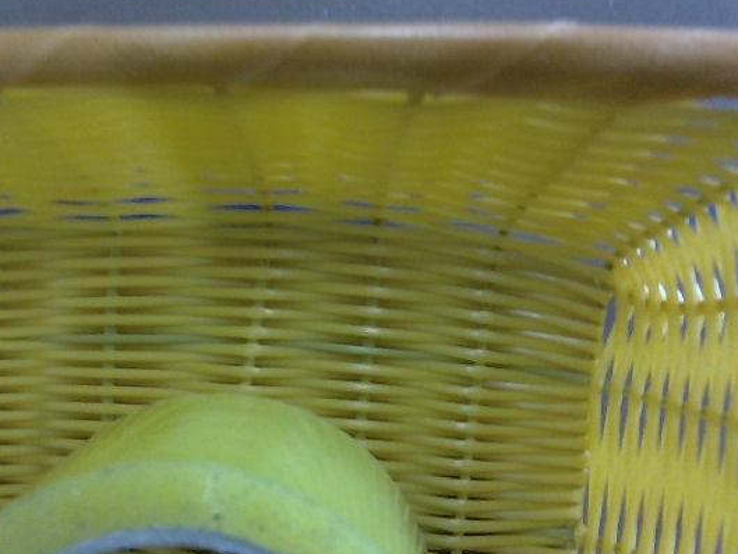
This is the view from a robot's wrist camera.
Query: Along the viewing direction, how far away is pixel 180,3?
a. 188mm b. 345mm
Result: a
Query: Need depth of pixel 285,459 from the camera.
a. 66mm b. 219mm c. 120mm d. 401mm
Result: c
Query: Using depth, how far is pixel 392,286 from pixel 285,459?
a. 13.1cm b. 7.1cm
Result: b
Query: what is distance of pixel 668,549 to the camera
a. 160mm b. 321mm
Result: a
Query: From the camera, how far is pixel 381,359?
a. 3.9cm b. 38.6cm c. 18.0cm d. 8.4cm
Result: c
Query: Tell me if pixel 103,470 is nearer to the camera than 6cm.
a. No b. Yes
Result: a
